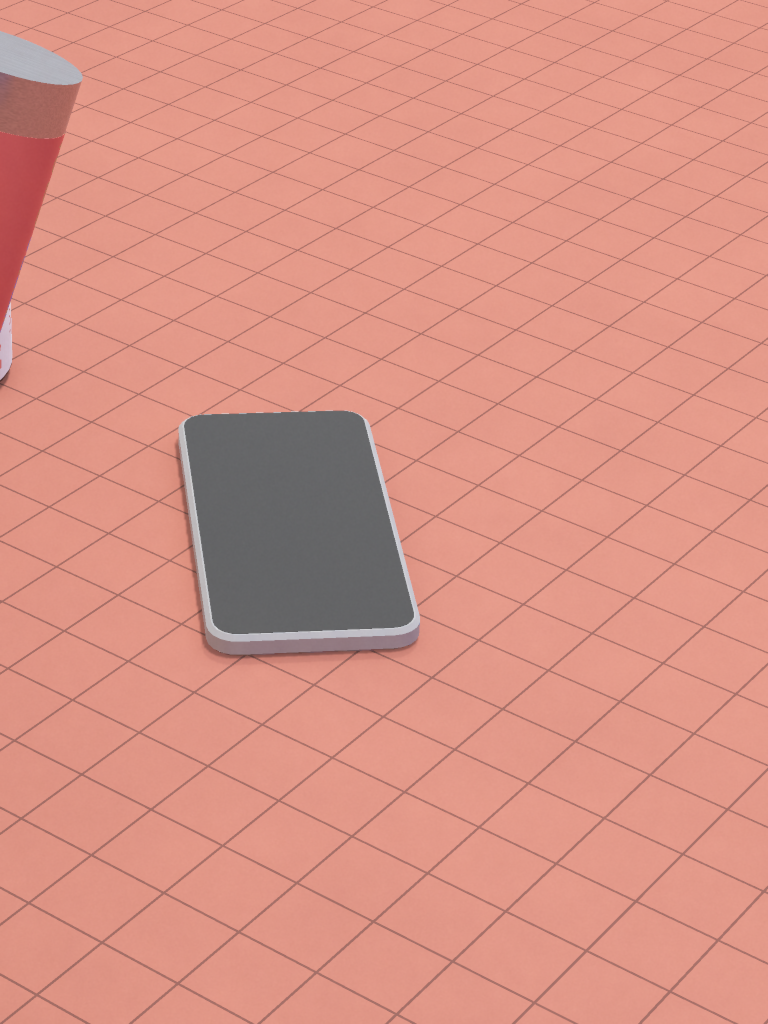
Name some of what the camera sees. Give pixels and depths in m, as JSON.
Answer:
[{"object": "phone", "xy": [294, 534], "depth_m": 0.894}]

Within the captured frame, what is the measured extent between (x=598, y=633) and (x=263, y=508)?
12.4 cm

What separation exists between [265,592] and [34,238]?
28.4 cm

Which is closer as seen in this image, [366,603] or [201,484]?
[366,603]

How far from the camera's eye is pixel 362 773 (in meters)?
0.798

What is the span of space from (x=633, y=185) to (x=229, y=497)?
1.066ft

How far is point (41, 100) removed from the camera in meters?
0.688

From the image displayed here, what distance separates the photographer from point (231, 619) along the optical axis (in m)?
0.849

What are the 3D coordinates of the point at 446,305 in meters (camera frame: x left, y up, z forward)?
(-0.025, 0.081, 1.056)

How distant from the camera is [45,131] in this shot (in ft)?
2.277

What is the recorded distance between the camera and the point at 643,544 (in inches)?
35.97

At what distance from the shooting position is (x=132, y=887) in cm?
75.0

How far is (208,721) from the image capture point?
817 millimetres

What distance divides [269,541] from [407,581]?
0.164 feet

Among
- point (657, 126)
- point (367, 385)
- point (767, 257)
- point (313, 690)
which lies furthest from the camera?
point (657, 126)

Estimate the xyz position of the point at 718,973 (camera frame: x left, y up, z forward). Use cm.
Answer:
(-9.1, -12.6, 73.0)

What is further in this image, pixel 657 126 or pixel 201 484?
pixel 657 126

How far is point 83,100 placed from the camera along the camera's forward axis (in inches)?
47.60
